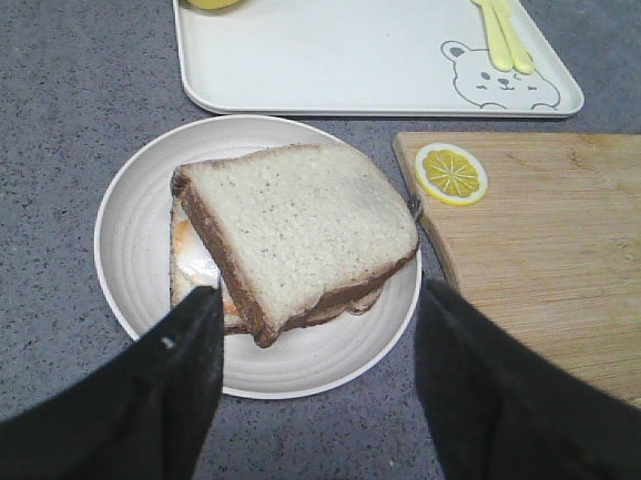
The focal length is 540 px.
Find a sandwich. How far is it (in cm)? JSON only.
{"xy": [285, 240], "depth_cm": 30.3}
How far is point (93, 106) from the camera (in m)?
0.394
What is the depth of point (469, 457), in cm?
8.9
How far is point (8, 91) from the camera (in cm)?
38.5
